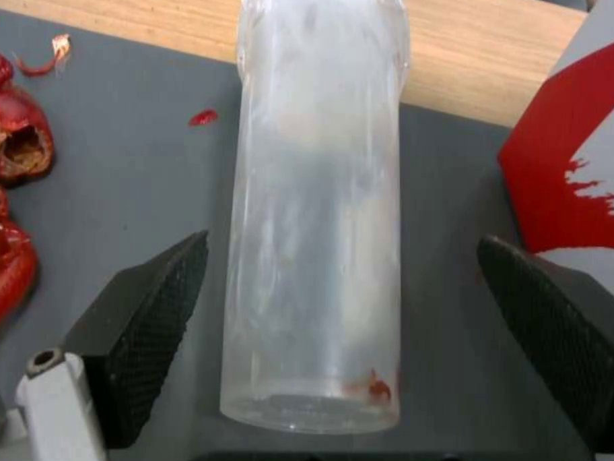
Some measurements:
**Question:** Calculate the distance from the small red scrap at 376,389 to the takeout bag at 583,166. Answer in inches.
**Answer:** Straight line: 5.3 in.

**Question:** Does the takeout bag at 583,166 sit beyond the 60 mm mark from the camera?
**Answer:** yes

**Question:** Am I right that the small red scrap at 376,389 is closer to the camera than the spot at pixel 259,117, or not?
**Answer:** yes

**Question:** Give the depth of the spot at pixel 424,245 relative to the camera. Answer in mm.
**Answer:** Estimated at 179 mm.

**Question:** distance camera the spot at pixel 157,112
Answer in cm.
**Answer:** It's roughly 20.0 cm from the lens.

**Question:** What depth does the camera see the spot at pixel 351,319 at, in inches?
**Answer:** I'd say 3.7 in.

